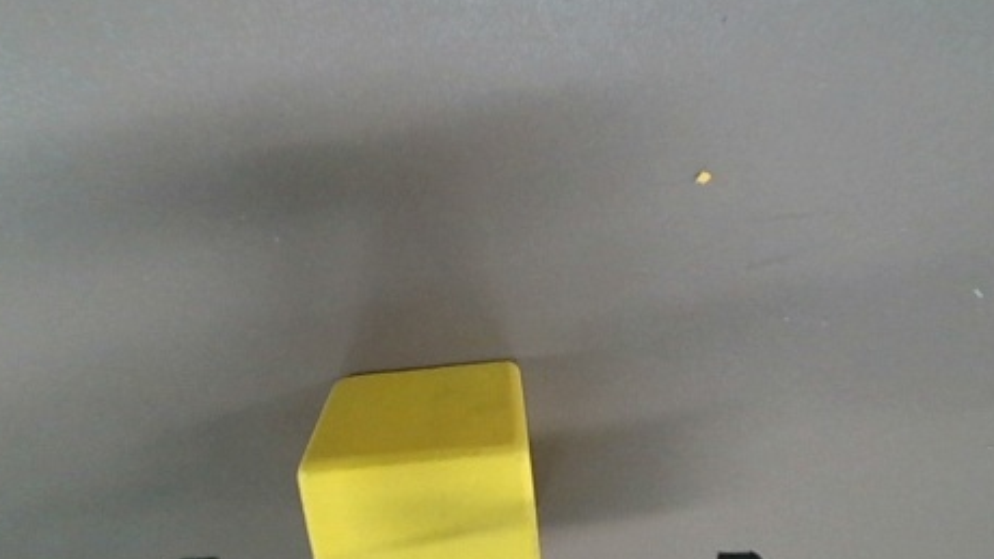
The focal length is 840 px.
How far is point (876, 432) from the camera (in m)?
0.233
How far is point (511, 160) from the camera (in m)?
0.207
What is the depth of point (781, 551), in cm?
24.3
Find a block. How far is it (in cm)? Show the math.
Pixel: (424, 506)
Opposite edges: (305, 521), (535, 497)
Span in pixels = sqrt((535 - 305)**2 + (521 - 497)**2) = 231 px
Actual span ~ 5.2 cm
Distance from the camera = focal length * actual span / span in pixels = 840 * 5.2 / 231 = 18.9 cm
